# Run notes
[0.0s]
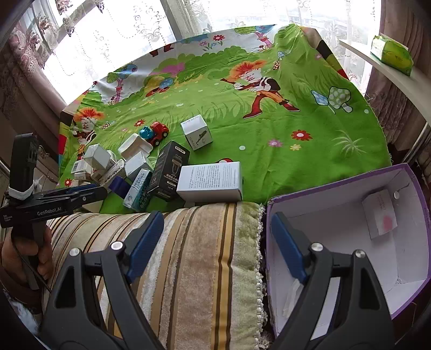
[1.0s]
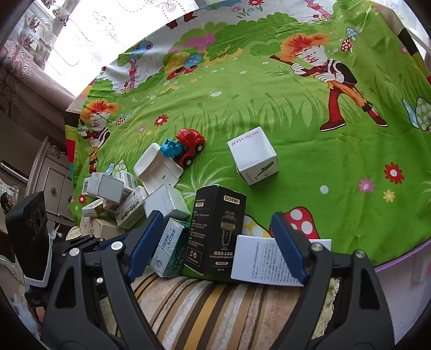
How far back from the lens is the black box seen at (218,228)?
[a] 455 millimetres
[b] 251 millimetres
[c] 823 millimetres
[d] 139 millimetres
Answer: [d]
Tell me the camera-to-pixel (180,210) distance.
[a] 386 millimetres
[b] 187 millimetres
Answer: [b]
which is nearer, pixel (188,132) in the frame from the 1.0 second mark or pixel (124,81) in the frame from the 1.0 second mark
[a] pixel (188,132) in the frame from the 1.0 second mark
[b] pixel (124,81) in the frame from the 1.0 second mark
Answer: [a]
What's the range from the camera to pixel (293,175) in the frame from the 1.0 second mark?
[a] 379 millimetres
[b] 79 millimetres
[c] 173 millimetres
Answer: [c]
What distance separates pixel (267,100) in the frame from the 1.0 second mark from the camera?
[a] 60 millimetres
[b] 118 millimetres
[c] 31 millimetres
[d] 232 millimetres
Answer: [d]
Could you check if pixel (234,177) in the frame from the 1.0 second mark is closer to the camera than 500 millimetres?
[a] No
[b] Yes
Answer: [b]
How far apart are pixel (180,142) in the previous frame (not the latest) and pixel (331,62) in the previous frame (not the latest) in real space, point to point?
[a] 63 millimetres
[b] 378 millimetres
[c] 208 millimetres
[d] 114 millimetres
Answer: [b]
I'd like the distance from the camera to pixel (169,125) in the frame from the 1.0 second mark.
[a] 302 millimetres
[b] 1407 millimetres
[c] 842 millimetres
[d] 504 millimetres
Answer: [a]
